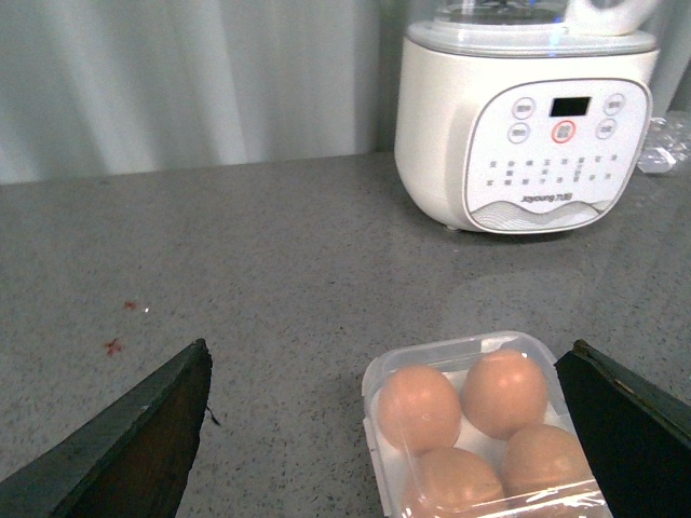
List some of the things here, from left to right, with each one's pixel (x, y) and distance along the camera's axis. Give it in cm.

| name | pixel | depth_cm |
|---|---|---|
| brown egg | [419, 410] | 19.0 |
| brown egg | [447, 482] | 16.2 |
| brown egg | [504, 392] | 20.2 |
| white kitchen appliance | [525, 117] | 33.7 |
| clear plastic bag | [666, 148] | 56.6 |

